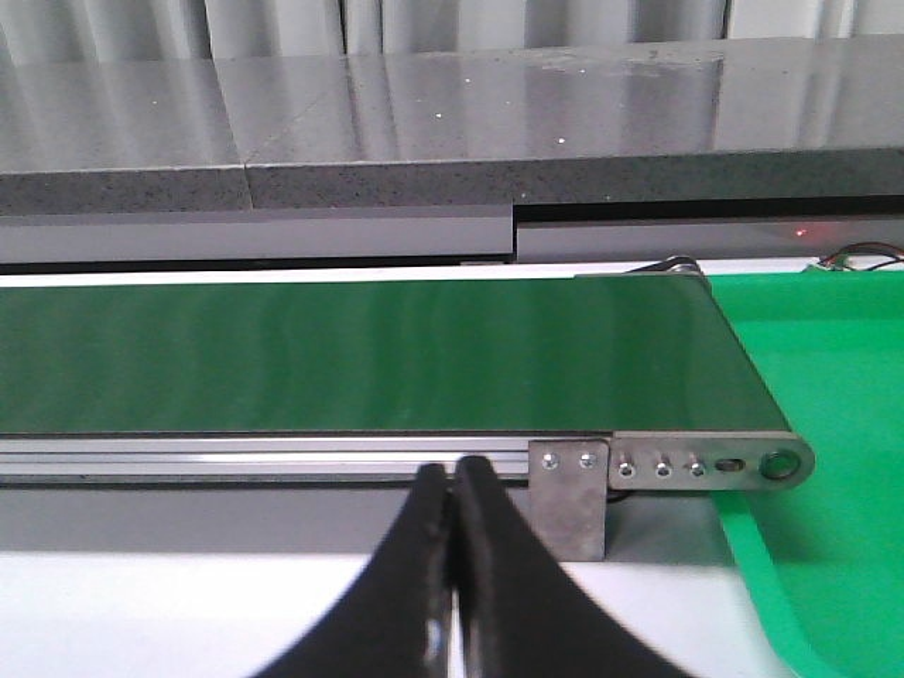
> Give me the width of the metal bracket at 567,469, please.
3.2 cm.
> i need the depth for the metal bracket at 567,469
29.7 cm.
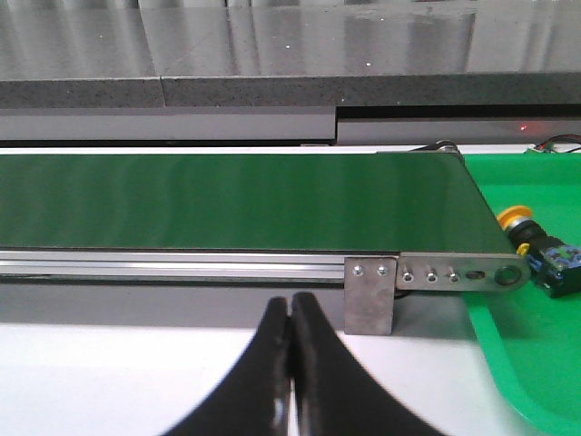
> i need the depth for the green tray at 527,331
31.6 cm.
